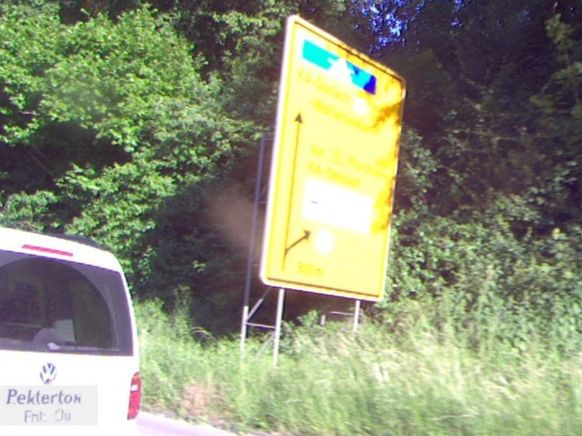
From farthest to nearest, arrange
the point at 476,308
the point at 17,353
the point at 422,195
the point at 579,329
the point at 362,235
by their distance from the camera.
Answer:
the point at 422,195 > the point at 362,235 > the point at 476,308 > the point at 579,329 > the point at 17,353

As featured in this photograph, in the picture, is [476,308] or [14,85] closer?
[476,308]

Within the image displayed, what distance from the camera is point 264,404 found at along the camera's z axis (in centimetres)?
1067

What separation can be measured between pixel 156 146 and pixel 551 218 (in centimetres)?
967

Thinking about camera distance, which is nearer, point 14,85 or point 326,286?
point 326,286

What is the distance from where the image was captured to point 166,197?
18.5 metres

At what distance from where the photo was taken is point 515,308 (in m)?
13.6

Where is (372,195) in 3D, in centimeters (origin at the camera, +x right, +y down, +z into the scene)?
(148, -40, 1454)

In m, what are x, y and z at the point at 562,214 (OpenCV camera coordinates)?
(4.83, -0.11, 13.99)

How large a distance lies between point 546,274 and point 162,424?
351 inches

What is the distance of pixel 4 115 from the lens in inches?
813

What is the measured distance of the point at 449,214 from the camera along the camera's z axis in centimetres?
1545

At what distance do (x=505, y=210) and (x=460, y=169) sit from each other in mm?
1419

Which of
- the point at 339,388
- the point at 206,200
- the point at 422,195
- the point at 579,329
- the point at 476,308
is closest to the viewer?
the point at 339,388

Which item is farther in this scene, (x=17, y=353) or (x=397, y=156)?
(x=397, y=156)

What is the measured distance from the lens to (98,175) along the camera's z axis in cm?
2167

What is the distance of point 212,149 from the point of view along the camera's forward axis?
18.4m

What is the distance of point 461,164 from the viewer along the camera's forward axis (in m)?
15.5

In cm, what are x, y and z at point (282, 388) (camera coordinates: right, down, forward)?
(-12, 222, 1097)

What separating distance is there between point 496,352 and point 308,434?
3920 millimetres

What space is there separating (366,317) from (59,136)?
10466 millimetres

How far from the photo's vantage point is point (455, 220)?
1514 centimetres

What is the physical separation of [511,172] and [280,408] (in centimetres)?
681
